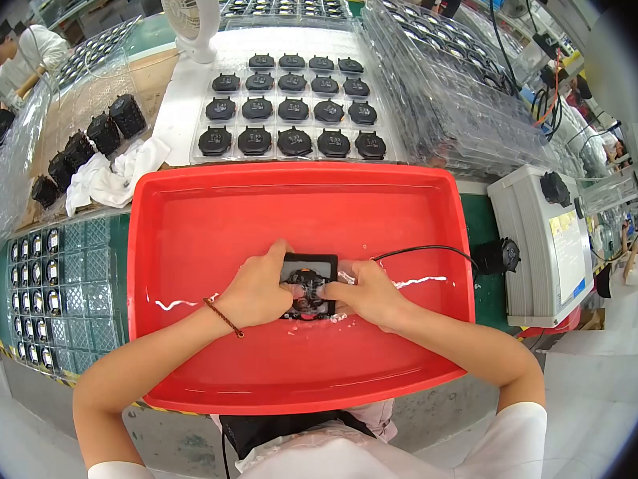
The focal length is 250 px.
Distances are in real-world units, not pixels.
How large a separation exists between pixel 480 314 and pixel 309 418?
1.204ft

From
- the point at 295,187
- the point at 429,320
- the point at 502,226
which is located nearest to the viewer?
the point at 429,320

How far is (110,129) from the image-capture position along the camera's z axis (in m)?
0.26

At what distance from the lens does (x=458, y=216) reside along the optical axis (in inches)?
11.94

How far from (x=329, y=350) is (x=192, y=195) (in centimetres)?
25.0

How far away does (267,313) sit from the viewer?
227 millimetres

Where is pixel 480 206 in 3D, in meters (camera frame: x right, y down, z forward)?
(0.317, -0.066, 0.402)

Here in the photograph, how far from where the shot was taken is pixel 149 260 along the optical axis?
248 mm

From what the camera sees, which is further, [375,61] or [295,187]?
[375,61]

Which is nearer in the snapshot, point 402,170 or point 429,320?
point 429,320

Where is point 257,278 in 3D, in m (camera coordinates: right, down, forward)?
(-0.061, 0.039, 0.236)

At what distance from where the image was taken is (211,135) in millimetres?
307

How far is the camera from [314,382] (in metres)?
0.27

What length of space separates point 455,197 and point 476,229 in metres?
0.14

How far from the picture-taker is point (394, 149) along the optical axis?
1.175 feet

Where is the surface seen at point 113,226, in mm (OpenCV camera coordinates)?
(-326, -24, 289)

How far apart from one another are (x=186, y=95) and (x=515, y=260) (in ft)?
2.05

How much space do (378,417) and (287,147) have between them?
52.5 cm

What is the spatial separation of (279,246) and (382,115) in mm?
285

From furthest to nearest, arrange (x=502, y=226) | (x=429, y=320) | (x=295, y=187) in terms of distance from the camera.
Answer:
(x=502, y=226)
(x=295, y=187)
(x=429, y=320)

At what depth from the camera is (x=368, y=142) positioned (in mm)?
353

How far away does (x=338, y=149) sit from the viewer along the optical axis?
0.34 m
